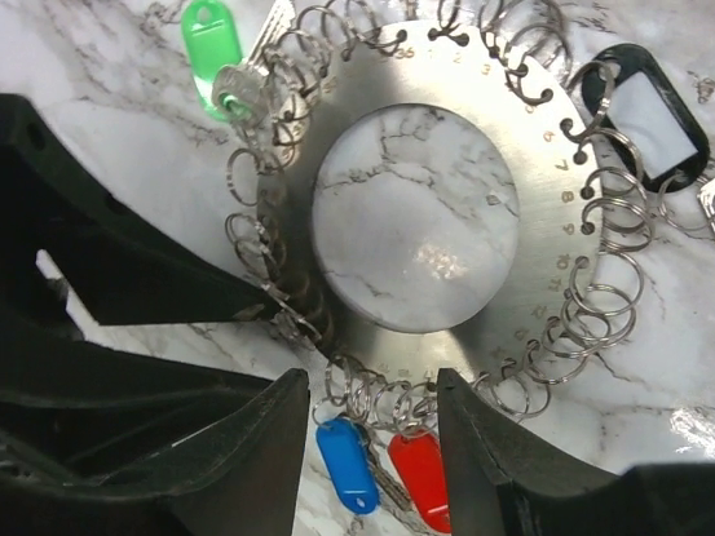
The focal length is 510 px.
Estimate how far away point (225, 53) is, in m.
0.209
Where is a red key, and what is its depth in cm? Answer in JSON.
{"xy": [418, 457], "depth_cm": 21.5}
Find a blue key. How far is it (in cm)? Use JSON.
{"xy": [338, 435], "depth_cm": 22.9}
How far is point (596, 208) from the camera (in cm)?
16.7
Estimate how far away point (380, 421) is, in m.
0.223
